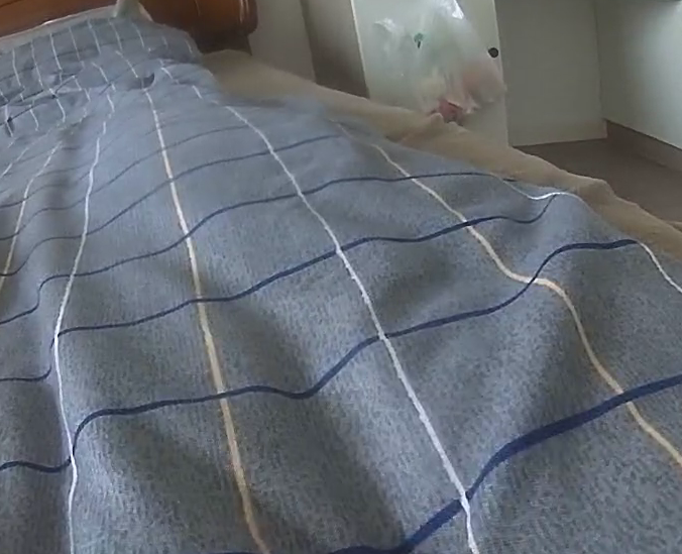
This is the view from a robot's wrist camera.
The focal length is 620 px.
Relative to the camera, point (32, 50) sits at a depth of 1285 millimeters.
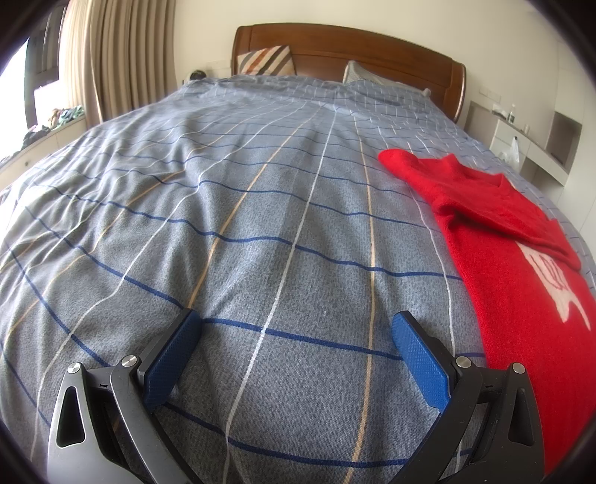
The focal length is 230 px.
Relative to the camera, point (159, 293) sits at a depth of 99 millimeters.
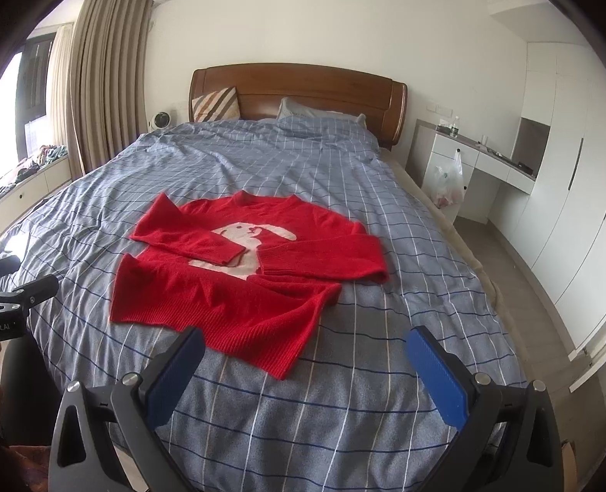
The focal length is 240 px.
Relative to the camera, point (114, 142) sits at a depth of 1621 millimeters.
